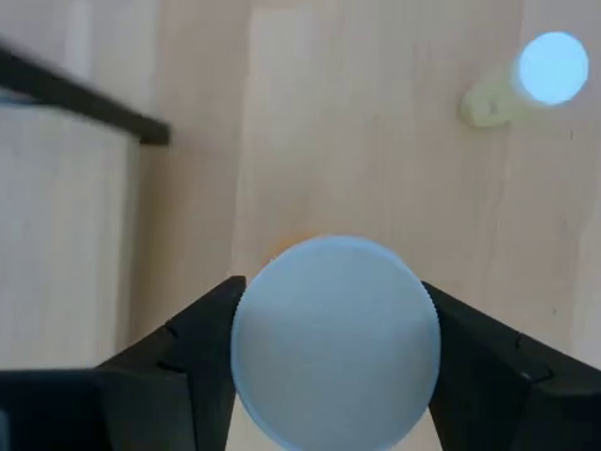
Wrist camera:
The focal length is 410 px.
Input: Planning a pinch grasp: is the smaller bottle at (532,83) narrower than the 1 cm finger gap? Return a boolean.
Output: False
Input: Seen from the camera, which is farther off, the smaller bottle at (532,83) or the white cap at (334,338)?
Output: The smaller bottle.
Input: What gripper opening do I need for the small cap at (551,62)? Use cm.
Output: 2.6 cm.
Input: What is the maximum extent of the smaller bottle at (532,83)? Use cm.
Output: 6.1 cm.
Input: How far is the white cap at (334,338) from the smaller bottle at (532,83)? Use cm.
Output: 13.1 cm.
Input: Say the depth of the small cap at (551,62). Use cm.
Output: 15.0 cm.
